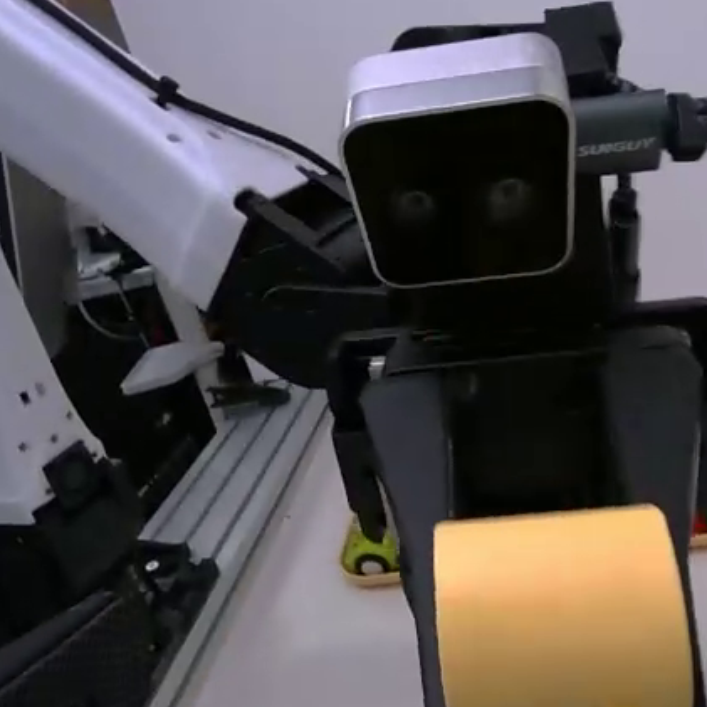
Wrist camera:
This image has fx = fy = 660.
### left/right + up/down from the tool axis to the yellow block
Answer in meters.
right 0.016 / up 0.012

